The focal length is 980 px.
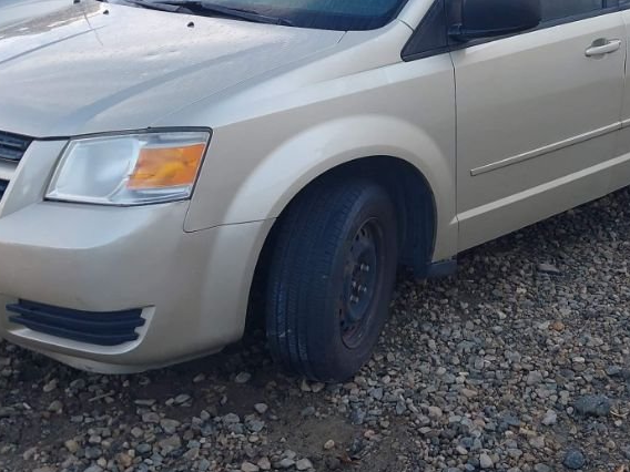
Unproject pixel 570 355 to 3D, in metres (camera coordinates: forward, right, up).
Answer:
(3.90, 1.03, -0.48)

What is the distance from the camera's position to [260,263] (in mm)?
3441

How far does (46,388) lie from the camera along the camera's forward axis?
366 cm

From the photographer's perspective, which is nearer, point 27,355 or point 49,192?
point 49,192

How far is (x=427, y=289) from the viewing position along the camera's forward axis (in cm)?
449

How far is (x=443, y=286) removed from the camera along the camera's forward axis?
14.8 feet

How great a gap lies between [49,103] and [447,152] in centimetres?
144

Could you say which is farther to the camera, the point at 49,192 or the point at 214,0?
the point at 214,0

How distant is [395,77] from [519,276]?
4.98 feet

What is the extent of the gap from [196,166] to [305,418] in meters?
1.01

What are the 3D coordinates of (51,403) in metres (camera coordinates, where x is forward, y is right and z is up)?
(3.56, -0.91, -0.59)

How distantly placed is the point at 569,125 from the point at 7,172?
2.35 m

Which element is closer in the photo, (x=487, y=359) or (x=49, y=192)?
(x=49, y=192)

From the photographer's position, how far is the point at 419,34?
3.58m

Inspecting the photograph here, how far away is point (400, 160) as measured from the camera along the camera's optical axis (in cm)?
360

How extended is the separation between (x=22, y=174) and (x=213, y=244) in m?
0.61

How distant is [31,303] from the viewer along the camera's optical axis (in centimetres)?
317

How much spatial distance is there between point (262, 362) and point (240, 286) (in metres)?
0.68

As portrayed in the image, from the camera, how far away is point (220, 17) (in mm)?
3855

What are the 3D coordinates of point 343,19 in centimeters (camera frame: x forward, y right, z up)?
(362, 11, 80)

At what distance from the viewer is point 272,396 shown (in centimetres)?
359
